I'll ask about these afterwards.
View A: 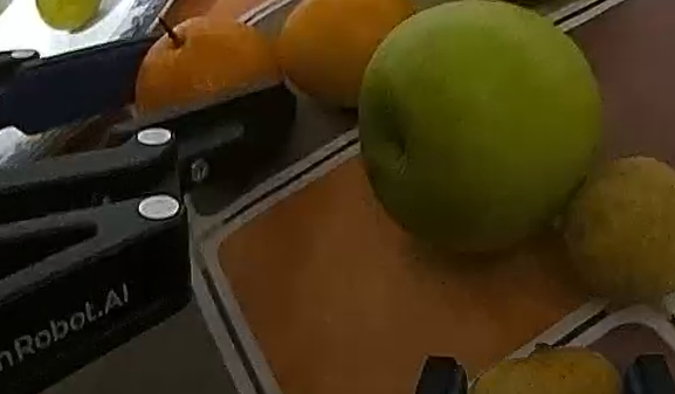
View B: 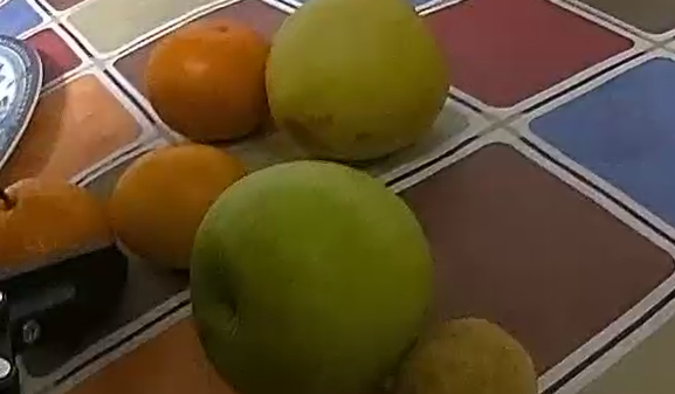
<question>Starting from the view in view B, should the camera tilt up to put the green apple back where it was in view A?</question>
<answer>No</answer>
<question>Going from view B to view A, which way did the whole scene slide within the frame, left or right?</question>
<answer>Right</answer>
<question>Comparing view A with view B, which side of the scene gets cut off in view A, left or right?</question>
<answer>Right</answer>
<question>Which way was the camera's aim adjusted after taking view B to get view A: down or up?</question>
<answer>Down</answer>
